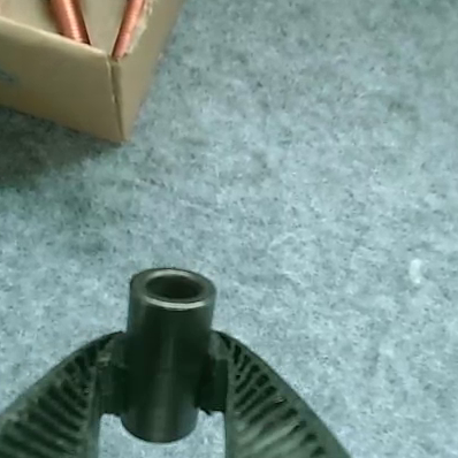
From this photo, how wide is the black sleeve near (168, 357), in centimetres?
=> 1.9
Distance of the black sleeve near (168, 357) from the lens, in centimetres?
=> 10.8
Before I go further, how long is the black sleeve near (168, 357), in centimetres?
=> 3.9
